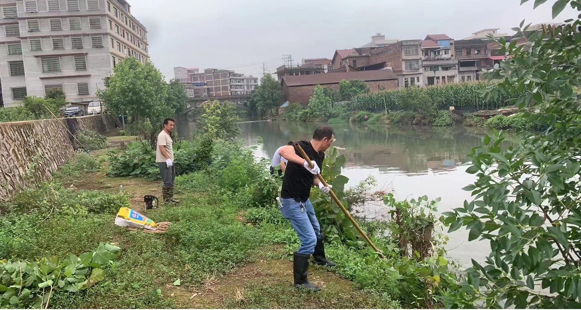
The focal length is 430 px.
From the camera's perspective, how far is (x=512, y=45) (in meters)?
2.60

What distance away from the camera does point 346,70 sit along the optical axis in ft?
206

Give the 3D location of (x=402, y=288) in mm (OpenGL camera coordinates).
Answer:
(1181, -1414, -4520)

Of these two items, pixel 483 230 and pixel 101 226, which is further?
pixel 101 226

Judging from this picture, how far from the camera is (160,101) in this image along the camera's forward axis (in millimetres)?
28109

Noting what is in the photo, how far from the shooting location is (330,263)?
4.88 metres

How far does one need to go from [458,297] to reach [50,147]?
1152cm

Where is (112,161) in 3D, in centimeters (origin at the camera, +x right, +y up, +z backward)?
(-481, -17, -1155)

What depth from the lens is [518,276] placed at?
7.16 ft

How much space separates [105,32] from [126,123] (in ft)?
61.6

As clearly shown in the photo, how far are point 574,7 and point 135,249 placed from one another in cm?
469

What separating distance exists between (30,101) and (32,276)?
2288cm

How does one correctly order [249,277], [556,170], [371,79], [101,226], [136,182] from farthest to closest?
[371,79] > [136,182] > [101,226] > [249,277] > [556,170]

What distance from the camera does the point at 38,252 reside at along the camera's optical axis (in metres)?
4.57

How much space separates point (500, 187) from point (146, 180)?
973 cm

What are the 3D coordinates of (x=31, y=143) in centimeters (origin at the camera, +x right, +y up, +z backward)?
(-595, 26, -984)

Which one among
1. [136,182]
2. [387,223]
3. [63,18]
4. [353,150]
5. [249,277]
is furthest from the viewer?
[63,18]

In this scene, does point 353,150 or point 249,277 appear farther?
point 353,150

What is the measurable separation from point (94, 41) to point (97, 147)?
30.8 meters

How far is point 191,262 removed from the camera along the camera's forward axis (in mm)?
4707

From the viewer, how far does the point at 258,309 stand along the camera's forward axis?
366 centimetres

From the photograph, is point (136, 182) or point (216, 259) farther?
point (136, 182)

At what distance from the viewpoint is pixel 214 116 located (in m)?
16.8
